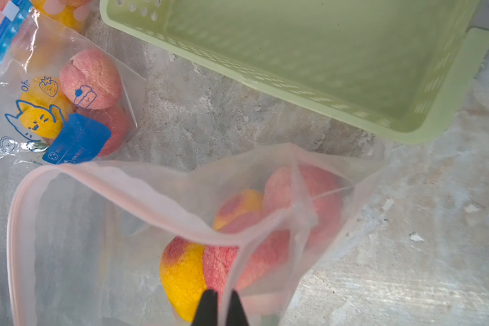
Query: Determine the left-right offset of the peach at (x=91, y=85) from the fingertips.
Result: left: 13.9 cm
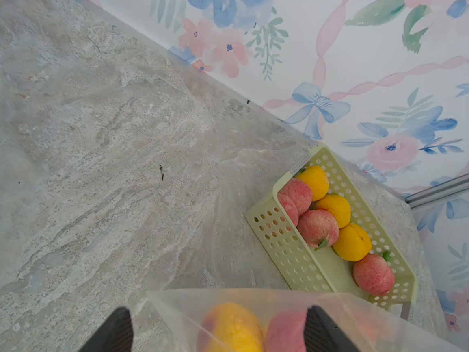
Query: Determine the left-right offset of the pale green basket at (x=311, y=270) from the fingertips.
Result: right: 12.8 cm
